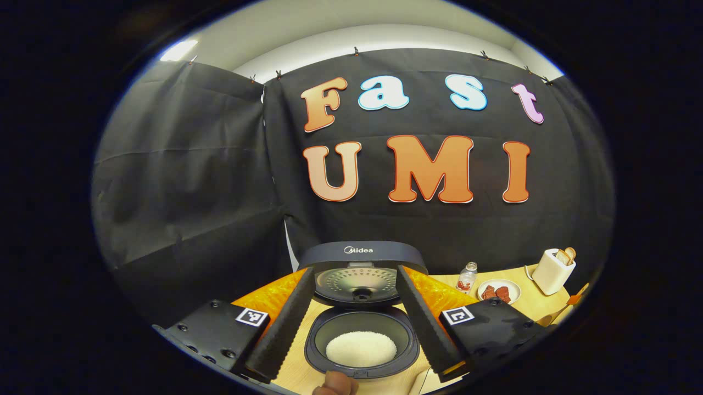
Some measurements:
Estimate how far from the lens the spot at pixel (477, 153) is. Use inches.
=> 22.0 inches.
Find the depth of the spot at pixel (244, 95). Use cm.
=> 74.3 centimeters.
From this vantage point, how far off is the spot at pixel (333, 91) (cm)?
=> 74.5 centimeters.
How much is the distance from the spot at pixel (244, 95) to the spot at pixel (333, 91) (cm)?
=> 56.6 centimeters.
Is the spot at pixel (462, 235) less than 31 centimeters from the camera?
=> No.
